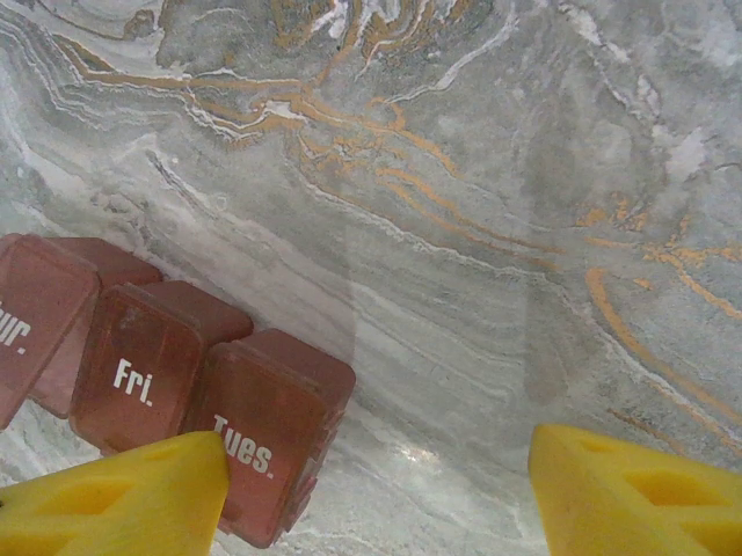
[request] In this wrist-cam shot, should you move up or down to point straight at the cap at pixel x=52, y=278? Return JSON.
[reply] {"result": "up"}
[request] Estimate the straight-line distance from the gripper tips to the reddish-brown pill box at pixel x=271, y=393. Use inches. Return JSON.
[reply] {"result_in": 1.0}
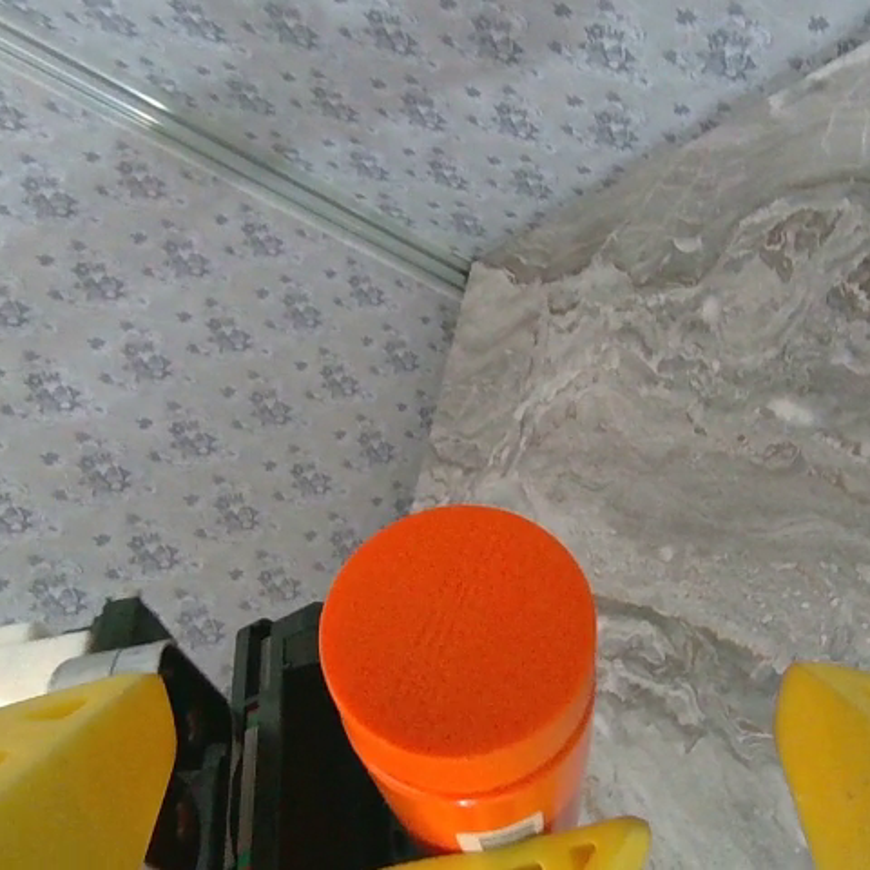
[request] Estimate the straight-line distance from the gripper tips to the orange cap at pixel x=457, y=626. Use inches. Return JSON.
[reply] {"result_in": 1.2}
